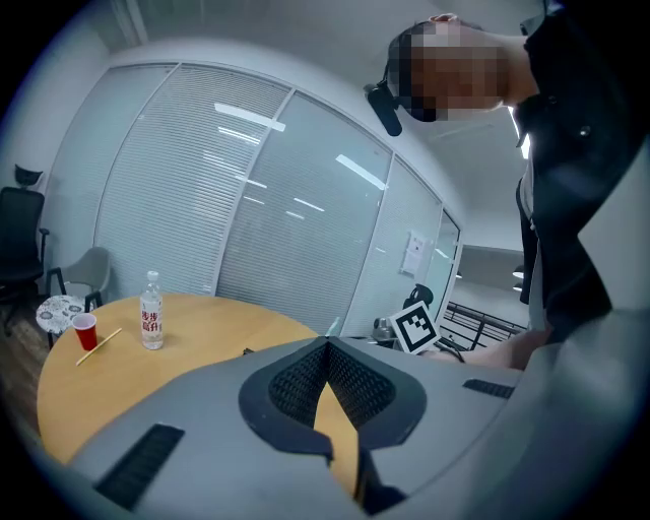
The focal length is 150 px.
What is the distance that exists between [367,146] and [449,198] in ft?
5.515

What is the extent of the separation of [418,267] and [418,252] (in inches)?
7.60

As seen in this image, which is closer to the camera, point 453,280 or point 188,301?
point 188,301

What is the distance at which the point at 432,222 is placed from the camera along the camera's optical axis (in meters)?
1.734

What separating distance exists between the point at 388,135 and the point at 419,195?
2.525ft

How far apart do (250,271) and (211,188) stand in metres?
0.611

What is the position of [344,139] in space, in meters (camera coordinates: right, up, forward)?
(0.168, 1.031, 1.101)

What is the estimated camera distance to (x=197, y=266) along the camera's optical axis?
2.740ft

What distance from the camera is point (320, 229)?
1.136m

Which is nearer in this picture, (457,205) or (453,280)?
(457,205)

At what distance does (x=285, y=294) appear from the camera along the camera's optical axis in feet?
3.621

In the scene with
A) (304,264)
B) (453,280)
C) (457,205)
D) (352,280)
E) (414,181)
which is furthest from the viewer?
(453,280)

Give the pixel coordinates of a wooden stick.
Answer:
(98,346)

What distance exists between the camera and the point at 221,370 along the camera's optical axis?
2.42 inches

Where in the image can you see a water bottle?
(150, 312)

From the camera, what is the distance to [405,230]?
152.2 cm

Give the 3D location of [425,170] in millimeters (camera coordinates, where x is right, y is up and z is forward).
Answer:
(1268, 1150, 1576)

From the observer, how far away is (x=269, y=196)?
0.959m

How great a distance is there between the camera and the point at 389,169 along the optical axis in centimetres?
132.6
